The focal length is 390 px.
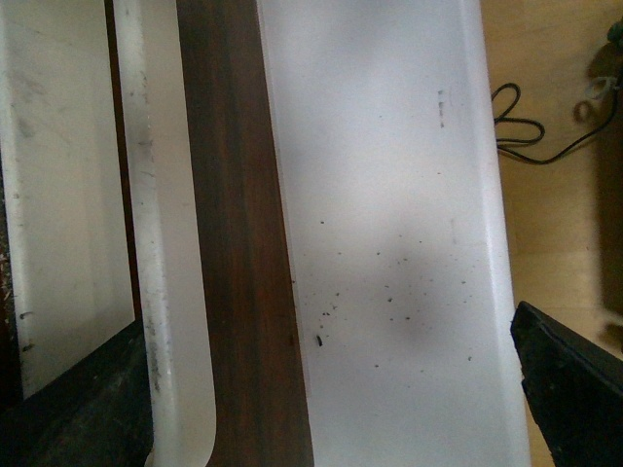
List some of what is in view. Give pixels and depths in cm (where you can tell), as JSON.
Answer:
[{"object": "handle", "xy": [170, 244], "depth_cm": 8.4}, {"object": "black cable", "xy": [542, 131]}, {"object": "brown strip", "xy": [235, 244], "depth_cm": 19.1}]

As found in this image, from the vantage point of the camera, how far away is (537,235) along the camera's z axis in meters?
0.912

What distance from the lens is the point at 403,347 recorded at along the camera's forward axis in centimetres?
22.6

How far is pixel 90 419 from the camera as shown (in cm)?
6.5

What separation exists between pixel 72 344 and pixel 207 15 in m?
0.172

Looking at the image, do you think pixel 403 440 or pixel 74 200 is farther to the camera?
pixel 403 440

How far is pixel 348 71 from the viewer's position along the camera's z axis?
23.8cm

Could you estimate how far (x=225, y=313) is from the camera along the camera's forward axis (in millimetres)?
176

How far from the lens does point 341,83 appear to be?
0.239 meters

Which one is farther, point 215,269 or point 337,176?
point 337,176

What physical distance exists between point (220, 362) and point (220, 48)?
157mm

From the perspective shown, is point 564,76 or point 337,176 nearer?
point 337,176

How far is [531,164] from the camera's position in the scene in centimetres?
91.0

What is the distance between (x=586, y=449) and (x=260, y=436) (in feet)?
0.494

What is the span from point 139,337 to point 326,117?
7.71 inches

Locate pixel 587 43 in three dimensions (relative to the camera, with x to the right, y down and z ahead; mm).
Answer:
(612, -434, 853)

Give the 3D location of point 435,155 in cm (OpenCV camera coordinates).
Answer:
(7.0, -4.7, 21.8)

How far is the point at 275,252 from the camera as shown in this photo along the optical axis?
23.5 cm
